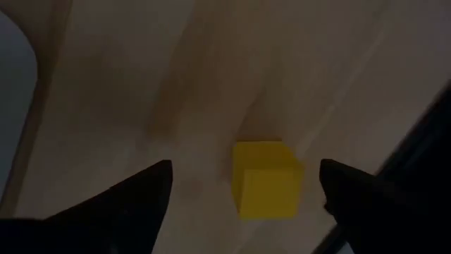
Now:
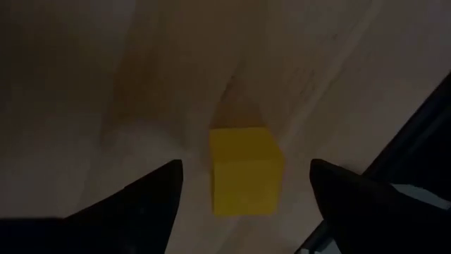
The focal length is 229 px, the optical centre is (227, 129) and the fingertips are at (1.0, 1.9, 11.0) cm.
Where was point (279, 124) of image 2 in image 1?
[295, 138]
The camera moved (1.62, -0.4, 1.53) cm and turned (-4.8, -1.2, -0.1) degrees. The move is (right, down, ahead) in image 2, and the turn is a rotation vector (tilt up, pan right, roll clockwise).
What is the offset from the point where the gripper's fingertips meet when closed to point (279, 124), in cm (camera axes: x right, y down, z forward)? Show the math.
In image 1: (295, 138)
Lens distortion: small
Without the rotation = (295, 138) rotated by (4.8, 1.2, 0.1) degrees = (300, 119)
Disparity in x = 300 - 279 = 21 px
Pixels from centre = 300 - 227 = 73 px
Depth = (focal length * move right - pixels from centre * move ahead) / disparity = (229 * 1.62 - 73 * 1.53) / 21 = (370.98 - 111.69) / 21 = 259.29 / 21 = 12.3 cm
Right of the camera = (x - centre x) * depth / focal length = (279 - 227) * 12.3 / 229 = 2.8 cm
Down from the camera = (y - centre y) * depth / focal length = (124 - 129) * 12.3 / 229 = -0.3 cm
From the fingertips = (right, down, depth) - fingertips = (2.8, -0.3, 12.3) - (1.0, 1.9, 11.0) = (1.8, -2.2, 1.3) cm
Between the fingers? no
